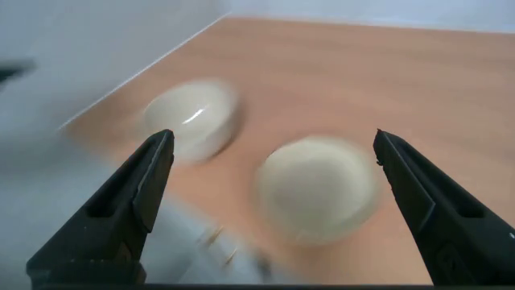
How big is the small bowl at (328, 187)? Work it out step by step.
Real span ≈ 15.1 cm
Edges: (258, 203), (374, 177)
Span in pixels = √((374 − 258)² + (203 − 177)²) = 119 px
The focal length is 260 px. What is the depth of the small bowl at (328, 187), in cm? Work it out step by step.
Distance = focal length × real span / span in pixels = 260 × 15.1 / 119 = 33.0 cm
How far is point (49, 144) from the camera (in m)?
0.51
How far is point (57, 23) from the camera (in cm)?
46.5
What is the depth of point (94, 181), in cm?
60.0
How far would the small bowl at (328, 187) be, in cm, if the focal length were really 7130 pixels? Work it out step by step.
Distance = focal length × real span / span in pixels = 7130 × 15.1 / 119 = 904.7 cm
